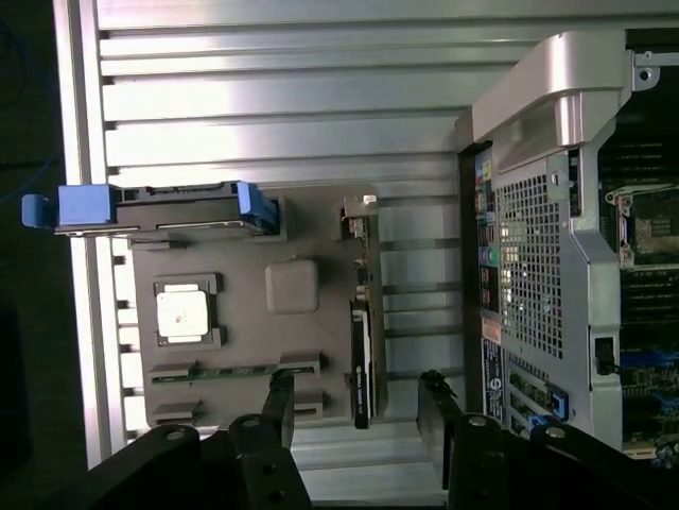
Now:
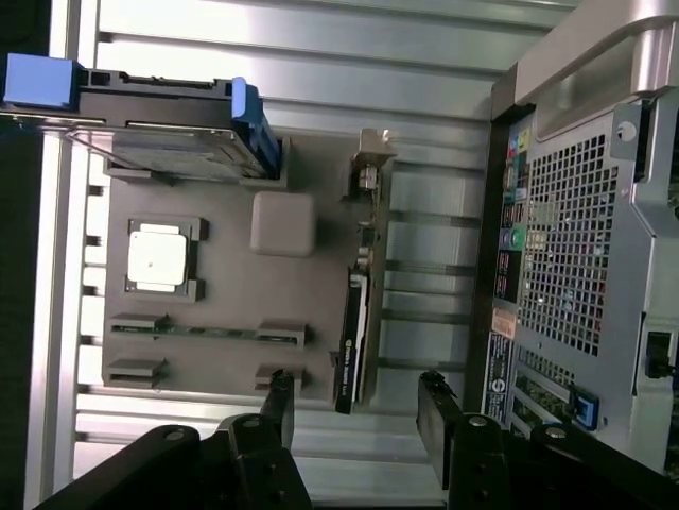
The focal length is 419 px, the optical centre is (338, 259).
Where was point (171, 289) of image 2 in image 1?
[198, 339]
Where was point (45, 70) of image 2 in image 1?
[87, 196]
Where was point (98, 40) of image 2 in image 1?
[105, 129]
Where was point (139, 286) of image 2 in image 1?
[170, 340]
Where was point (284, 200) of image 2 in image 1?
[290, 270]
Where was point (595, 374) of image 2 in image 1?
[563, 374]
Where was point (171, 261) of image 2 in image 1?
[195, 315]
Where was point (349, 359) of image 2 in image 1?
[361, 383]
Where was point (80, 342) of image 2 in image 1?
[123, 395]
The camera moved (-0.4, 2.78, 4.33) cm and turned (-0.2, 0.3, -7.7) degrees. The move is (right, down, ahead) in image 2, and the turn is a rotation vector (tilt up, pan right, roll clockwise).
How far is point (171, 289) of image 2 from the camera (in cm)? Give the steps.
Match in image 1: (198, 339)
Lens distortion: small
Without the rotation = (198, 339) rotated by (0.2, -0.3, 7.7) degrees = (186, 318)
Parallax in y = 318 - 289 = 29 px
Pixels from centre = 318 - 259 = 59 px
Depth = (focal length * move down - pixels from centre * move ahead) / parallax = (419 * 2.78 - 59 * 4.33) / 29 = (1164.82 - 255.47) / 29 = 909.35 / 29 = 31.4 cm
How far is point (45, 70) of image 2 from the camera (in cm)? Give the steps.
Match in image 1: (87, 196)
Lens distortion: small
Without the rotation = (87, 196) rotated by (0.2, -0.3, 7.7) degrees = (95, 161)
Parallax in y = 161 - 70 = 91 px
Pixels from centre = 161 - 259 = -98 px
Depth = (focal length * move down - pixels from centre * move ahead) / parallax = (419 * 2.78 - (-98) * 4.33) / 91 = (1164.82 - (-424.34)) / 91 = 1589.16 / 91 = 17.5 cm
